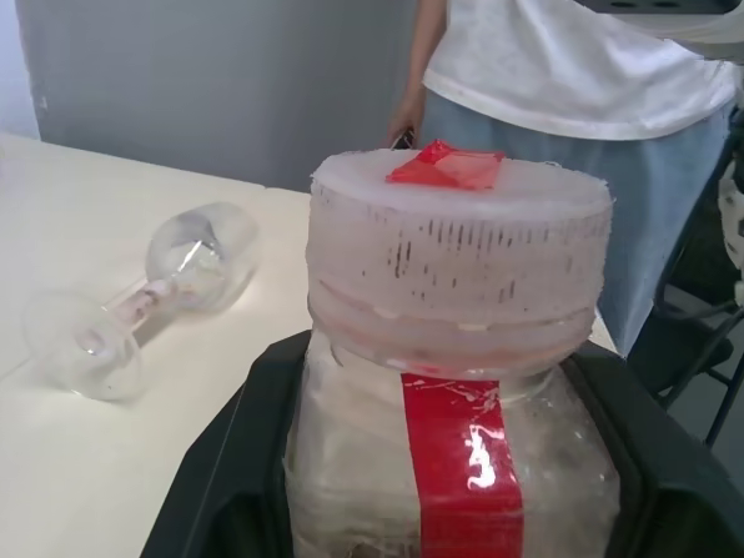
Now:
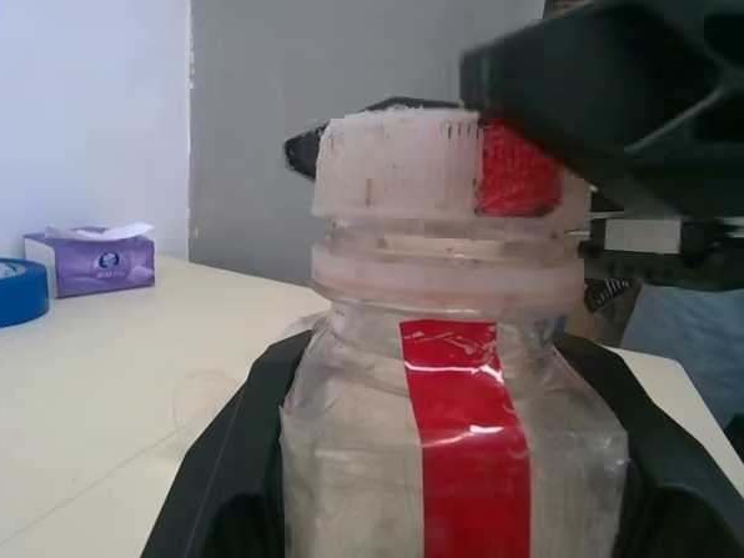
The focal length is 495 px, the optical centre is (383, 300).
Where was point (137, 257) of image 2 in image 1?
out of view
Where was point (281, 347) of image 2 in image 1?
on the gripper
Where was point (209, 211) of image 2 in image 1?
[55, 76]
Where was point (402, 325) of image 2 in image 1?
moved
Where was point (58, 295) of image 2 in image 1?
out of view
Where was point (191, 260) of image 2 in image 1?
[44, 139]
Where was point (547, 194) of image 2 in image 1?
moved
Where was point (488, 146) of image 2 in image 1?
moved
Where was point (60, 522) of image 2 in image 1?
out of view
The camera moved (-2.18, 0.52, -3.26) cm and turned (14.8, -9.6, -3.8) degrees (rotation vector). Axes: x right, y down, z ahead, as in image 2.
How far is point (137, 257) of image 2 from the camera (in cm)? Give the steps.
Same point in image 1: out of view, so can't triangulate
Depth ≈ 65.1 cm
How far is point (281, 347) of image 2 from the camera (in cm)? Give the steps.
Same point in image 1: it moves with the camera, so can't triangulate
Depth ≈ 8.2 cm
